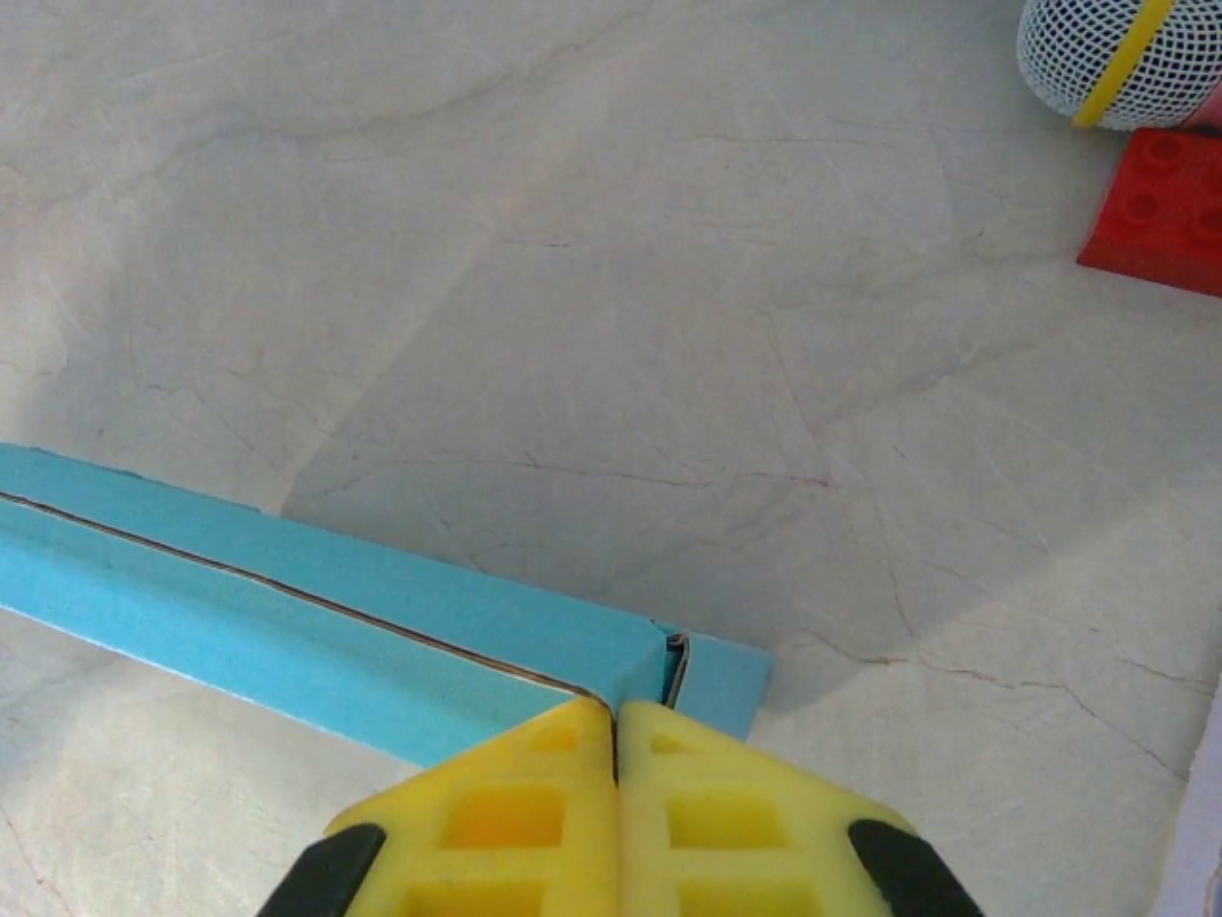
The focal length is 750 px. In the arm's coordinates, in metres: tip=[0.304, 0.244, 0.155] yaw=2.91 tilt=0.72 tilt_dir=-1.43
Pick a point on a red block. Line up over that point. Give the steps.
Red block: pixel (1165, 201)
Where the gripper would land: (749, 671)
Error right in the picture ≈ 0.113 m
Error up in the picture ≈ 0.119 m
Picture right, in the arm's axes = (cos(yaw), sin(yaw)) = (cos(2.91), sin(2.91)) = (-0.973, 0.230)
Picture up, in the arm's axes = (-sin(yaw), cos(yaw)) = (-0.230, -0.973)
Move = error right × picture right + error up × picture up = 0.113 × (-0.973, 0.230) + 0.119 × (-0.230, -0.973) = (-0.137, -0.090) m
New position = tip + move = (0.304, 0.244) + (-0.137, -0.090) = (0.167, 0.154) m
Length of the move = √((-0.137)² + (-0.090)²) = 0.164 m
Lined up before moving (within 0.02 m)? 0.164 ≥ 0.02, so no
